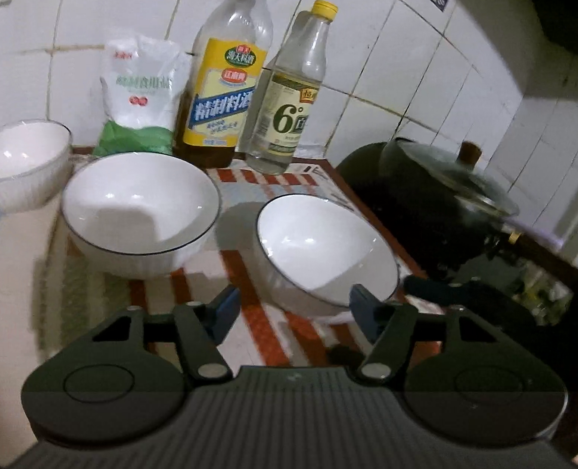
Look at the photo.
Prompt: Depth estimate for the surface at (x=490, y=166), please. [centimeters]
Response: 81.9 cm.

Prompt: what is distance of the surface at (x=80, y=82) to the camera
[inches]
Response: 9.1 in.

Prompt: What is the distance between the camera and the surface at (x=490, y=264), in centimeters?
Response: 57.4 cm.

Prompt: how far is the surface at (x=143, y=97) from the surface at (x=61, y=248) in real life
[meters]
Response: 0.193 m.

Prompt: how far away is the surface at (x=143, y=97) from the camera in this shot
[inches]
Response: 10.3 in.

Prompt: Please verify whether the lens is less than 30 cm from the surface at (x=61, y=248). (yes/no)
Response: Yes.

